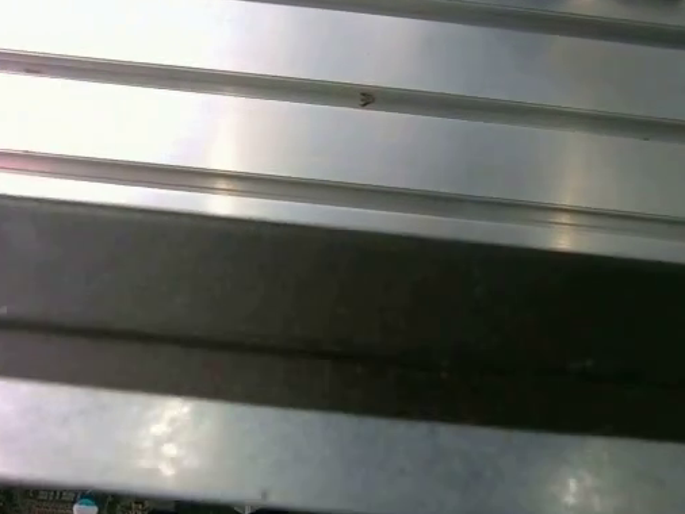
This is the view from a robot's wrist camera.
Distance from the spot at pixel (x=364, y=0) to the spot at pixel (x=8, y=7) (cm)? 14.1 cm
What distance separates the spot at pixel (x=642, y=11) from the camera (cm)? 21.3 cm
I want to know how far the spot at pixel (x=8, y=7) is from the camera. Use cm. 21.7 cm
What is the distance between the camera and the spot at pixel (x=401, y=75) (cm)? 21.4 cm
